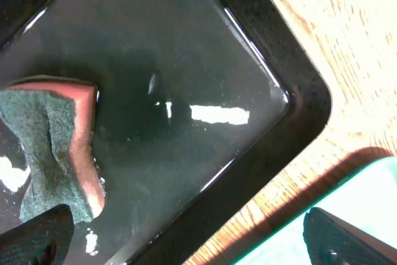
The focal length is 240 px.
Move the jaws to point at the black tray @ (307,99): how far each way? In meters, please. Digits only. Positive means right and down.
(0.088, -0.017)
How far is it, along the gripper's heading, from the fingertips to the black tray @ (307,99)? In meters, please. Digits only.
0.099
